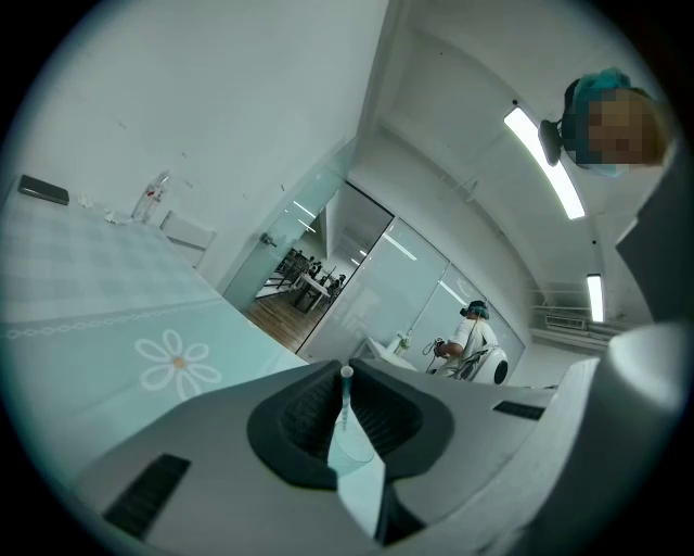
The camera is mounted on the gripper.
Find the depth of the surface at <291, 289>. The surface at <291, 289> is at a depth of 14.5 ft.
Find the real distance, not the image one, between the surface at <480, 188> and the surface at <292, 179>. Taking depth into account, the surface at <480, 188> and the surface at <292, 179> are 8.4 ft apart.
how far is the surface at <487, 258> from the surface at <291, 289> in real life A string stretched from the surface at <291, 289> to the surface at <487, 258> would measure 15.0 ft.
